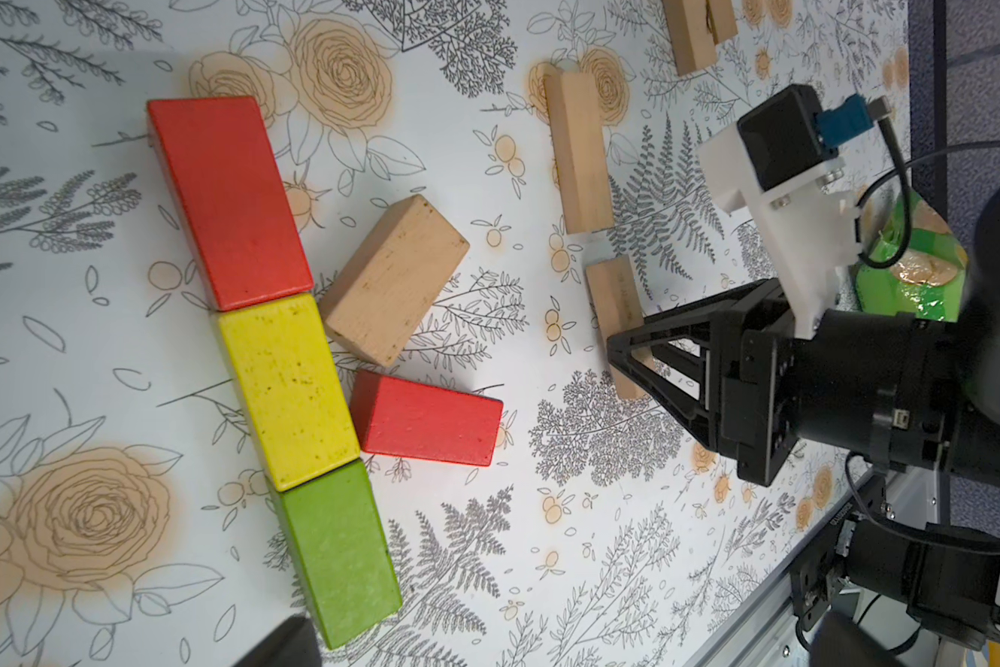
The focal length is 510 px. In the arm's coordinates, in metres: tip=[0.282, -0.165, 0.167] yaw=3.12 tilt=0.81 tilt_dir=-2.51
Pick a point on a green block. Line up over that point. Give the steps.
Green block: pixel (339, 552)
Going straight down, the gripper lands at: (351, 494)
Gap right in the image ≈ -0.004 m
Gap up in the image ≈ -0.019 m
Image right, in the arm's axes = (cos(yaw), sin(yaw)) = (cos(3.12), sin(3.12)) = (-1.000, 0.022)
Image up, in the arm's axes = (-sin(yaw), cos(yaw)) = (-0.022, -1.000)
Move = gap right × image right + gap up × image up = -0.004 × (-1.000, 0.022) + (-0.019) × (-0.022, -1.000) = (0.004, 0.019) m
New position = tip + move = (0.282, -0.165) + (0.004, 0.019) = (0.286, -0.146) m
Length of the move = √(0.004² + 0.019²) = 0.019 m
Lined up before the move (within 0.02 m)? 0.019 < 0.02, so yes
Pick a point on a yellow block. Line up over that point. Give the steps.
Yellow block: pixel (288, 392)
Going straight down, the gripper lands at: (351, 494)
Gap right in the image ≈ -0.021 m
Gap up in the image ≈ 0.037 m
Image right, in the arm's axes = (cos(yaw), sin(yaw)) = (cos(3.12), sin(3.12)) = (-1.000, 0.022)
Image up, in the arm's axes = (-sin(yaw), cos(yaw)) = (-0.022, -1.000)
Move = gap right × image right + gap up × image up = -0.021 × (-1.000, 0.022) + 0.037 × (-0.022, -1.000) = (0.020, -0.037) m
New position = tip + move = (0.282, -0.165) + (0.020, -0.037) = (0.302, -0.202) m
Length of the move = √(0.020² + (-0.037)²) = 0.042 m
Lined up before the move (within 0.02 m)? 0.042 ≥ 0.02, so no
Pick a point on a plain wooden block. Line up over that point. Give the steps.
Plain wooden block: pixel (394, 278)
Going straight down, the gripper lands at: (351, 494)
Gap right in the image ≈ 0.015 m
Gap up in the image ≈ 0.075 m
Image right, in the arm's axes = (cos(yaw), sin(yaw)) = (cos(3.12), sin(3.12)) = (-1.000, 0.022)
Image up, in the arm's axes = (-sin(yaw), cos(yaw)) = (-0.022, -1.000)
Move = gap right × image right + gap up × image up = 0.015 × (-1.000, 0.022) + 0.075 × (-0.022, -1.000) = (-0.017, -0.075) m
New position = tip + move = (0.282, -0.165) + (-0.017, -0.075) = (0.265, -0.240) m
Length of the move = √((-0.017)² + (-0.075)²) = 0.077 m
Lined up before the move (within 0.02 m)? 0.077 ≥ 0.02, so no
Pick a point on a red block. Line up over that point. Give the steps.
Red block: pixel (226, 199)
Going straight down, the gripper lands at: (351, 494)
Gap right in the image ≈ -0.038 m
Gap up in the image ≈ 0.094 m
Image right, in the arm's axes = (cos(yaw), sin(yaw)) = (cos(3.12), sin(3.12)) = (-1.000, 0.022)
Image up, in the arm's axes = (-sin(yaw), cos(yaw)) = (-0.022, -1.000)
Move = gap right × image right + gap up × image up = -0.038 × (-1.000, 0.022) + 0.094 × (-0.022, -1.000) = (0.036, -0.095) m
New position = tip + move = (0.282, -0.165) + (0.036, -0.095) = (0.318, -0.260) m
Length of the move = √(0.036² + (-0.095)²) = 0.102 m
Lined up before the move (within 0.02 m)? 0.102 ≥ 0.02, so no
